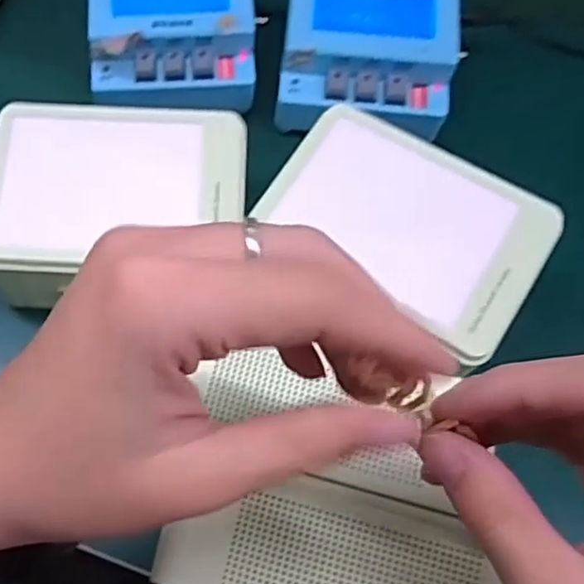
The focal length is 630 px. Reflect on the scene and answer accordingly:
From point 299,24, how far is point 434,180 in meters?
0.136

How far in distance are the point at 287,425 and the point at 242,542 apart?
0.297 feet

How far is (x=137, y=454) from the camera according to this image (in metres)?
0.136

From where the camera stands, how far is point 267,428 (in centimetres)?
15.0

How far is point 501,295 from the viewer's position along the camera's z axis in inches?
13.45

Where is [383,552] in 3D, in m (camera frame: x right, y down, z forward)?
(0.033, 0.095, 0.226)

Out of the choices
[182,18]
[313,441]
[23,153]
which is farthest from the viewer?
[182,18]

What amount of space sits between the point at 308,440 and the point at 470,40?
1.415 feet

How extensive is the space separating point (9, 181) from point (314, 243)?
24.3 centimetres

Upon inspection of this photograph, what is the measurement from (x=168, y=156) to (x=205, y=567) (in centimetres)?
23.0

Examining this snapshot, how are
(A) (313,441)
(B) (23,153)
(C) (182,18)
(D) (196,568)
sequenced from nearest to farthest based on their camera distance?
(A) (313,441)
(D) (196,568)
(B) (23,153)
(C) (182,18)

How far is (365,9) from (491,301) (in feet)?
0.672

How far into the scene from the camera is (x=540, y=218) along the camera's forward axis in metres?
0.361

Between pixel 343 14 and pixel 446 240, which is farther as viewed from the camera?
pixel 343 14

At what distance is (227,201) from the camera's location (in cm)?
34.5

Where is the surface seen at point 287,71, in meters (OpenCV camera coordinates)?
(-0.008, -0.132, 0.421)

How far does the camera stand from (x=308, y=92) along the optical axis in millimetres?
415

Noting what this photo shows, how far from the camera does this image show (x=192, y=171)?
0.355m

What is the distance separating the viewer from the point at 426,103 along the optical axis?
16.75 inches

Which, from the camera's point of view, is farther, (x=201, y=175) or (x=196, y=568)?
(x=201, y=175)

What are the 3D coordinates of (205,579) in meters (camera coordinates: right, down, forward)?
(-0.031, 0.103, 0.211)

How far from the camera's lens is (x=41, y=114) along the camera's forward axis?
361mm

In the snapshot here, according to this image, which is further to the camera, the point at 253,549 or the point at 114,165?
the point at 114,165
